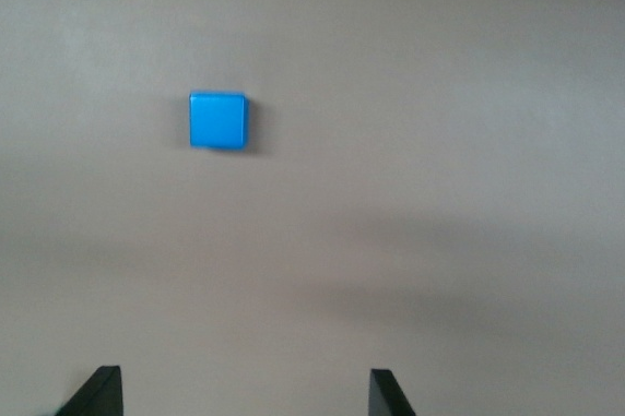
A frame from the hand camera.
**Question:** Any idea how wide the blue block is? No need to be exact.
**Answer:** About 52 mm

